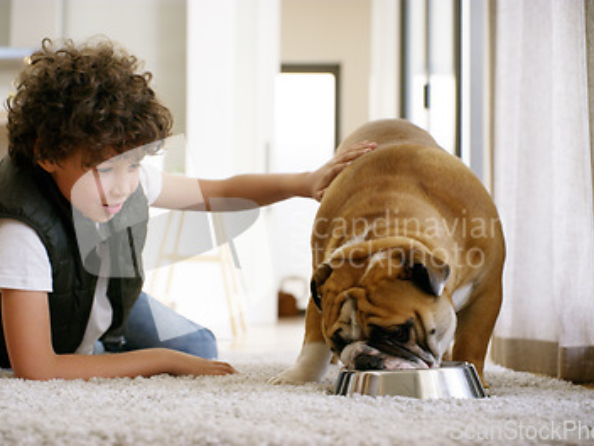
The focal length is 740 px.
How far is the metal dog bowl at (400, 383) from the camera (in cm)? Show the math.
Endpoints: (335, 383), (480, 379)
Actual size ≈ 21.4 cm
Size in the image = √((480 - 335)² + (383 - 379)²) = 145 px
Distance from the camera = focal length · actual size / size in the image = 740 · 21.4 / 145 = 109.2 cm
